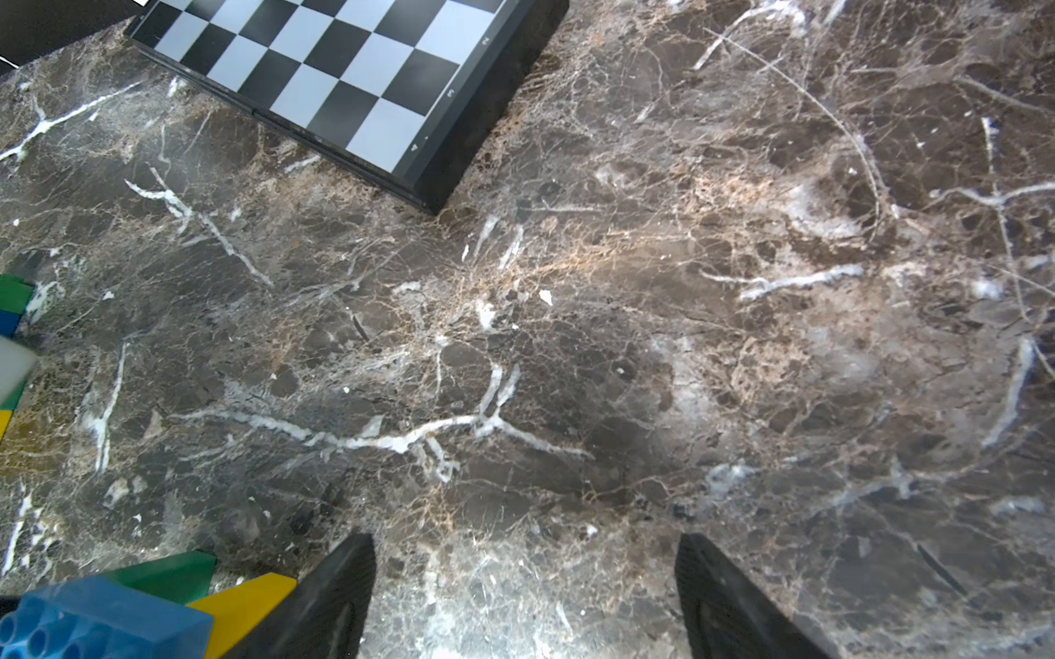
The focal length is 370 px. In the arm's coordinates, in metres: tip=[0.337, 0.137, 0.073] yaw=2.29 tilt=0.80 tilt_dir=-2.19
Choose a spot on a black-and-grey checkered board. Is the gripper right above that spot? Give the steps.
Black-and-grey checkered board: at (349, 67)
Going straight down, the gripper lands at: (559, 517)
Gap right in the picture ≈ -0.105 m
Gap up in the picture ≈ 0.213 m
Picture right, in the arm's axes = (cos(yaw), sin(yaw)) = (cos(2.29), sin(2.29)) = (-0.659, 0.752)
Picture up, in the arm's axes = (-sin(yaw), cos(yaw)) = (-0.752, -0.659)
Move = gap right × picture right + gap up × picture up = -0.105 × (-0.659, 0.752) + 0.213 × (-0.752, -0.659) = (-0.091, -0.219) m
Goal = tip + move = (0.337, 0.137) + (-0.091, -0.219) = (0.246, -0.082) m
Distance to move = √((-0.091)² + (-0.219)²) = 0.237 m
Lined up (within 0.02 m)? 0.237 ≥ 0.02, so no
